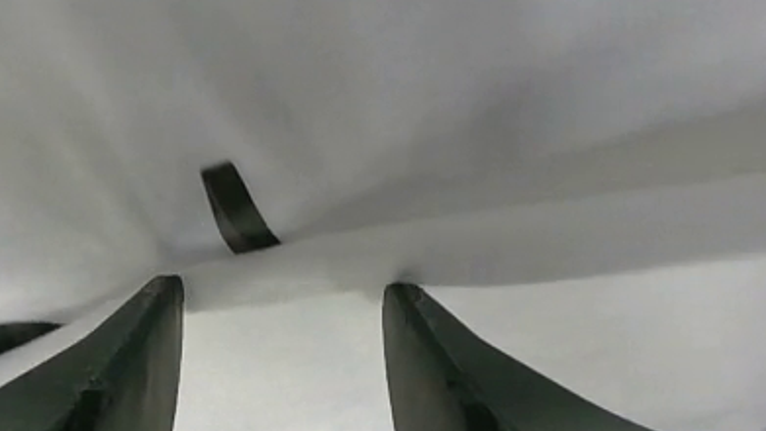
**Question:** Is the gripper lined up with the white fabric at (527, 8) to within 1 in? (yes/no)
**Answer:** No.

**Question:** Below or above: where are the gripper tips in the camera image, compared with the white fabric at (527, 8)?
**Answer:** Below.

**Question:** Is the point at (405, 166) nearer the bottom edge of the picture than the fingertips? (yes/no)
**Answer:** No.

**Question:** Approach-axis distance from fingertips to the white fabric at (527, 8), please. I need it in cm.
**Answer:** 1.9 cm.

